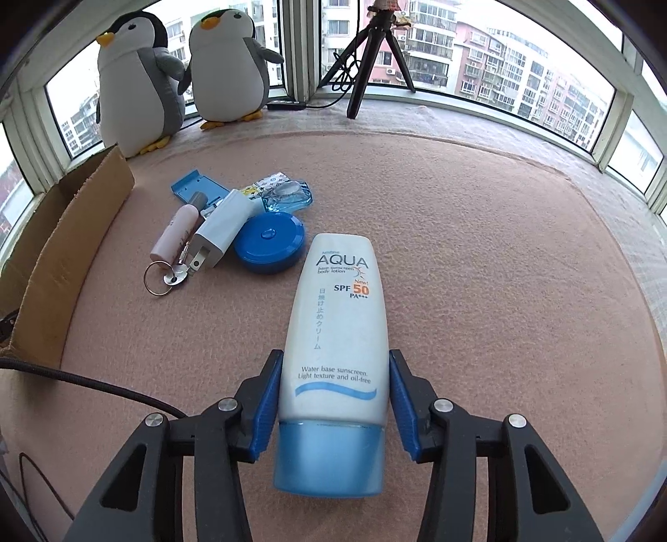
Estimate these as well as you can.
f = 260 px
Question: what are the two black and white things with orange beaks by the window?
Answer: plush penguins

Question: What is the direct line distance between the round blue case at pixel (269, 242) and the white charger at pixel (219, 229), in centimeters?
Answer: 3.4 cm

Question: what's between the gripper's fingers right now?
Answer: a white and blue sunscreen tube

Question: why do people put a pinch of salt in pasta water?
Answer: it seasons the pasta as it cooks so it doesn't taste bland.

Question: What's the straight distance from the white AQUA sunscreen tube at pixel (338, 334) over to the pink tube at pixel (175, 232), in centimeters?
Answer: 15.0 cm

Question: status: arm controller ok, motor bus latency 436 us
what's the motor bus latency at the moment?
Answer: the motor bus latency is 436 us.

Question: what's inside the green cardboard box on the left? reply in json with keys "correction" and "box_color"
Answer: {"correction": "the cardboard box on the left is brown, not green", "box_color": "brown"}

